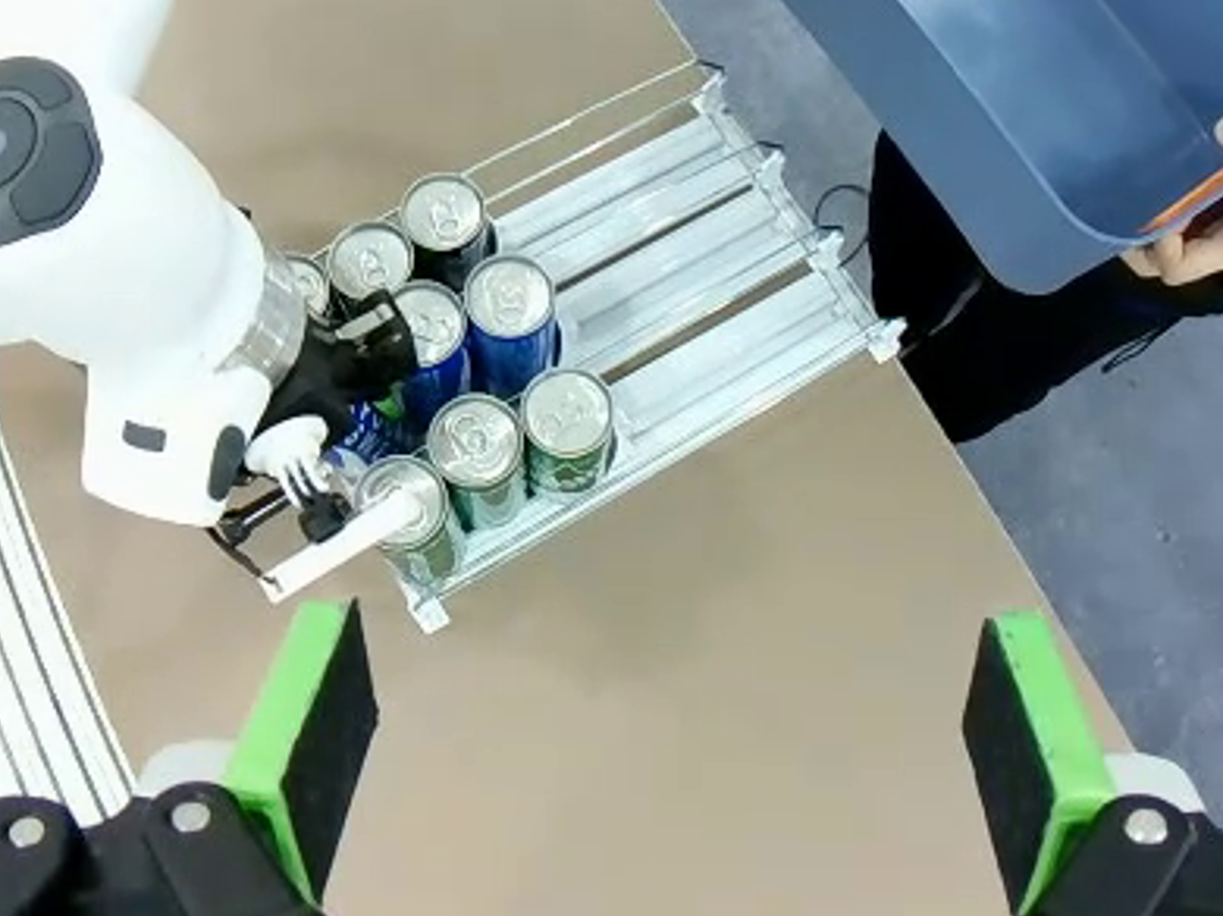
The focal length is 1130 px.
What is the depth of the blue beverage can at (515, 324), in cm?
63.8
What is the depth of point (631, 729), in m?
0.683
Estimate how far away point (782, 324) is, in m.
0.785
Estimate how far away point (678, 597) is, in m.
0.717
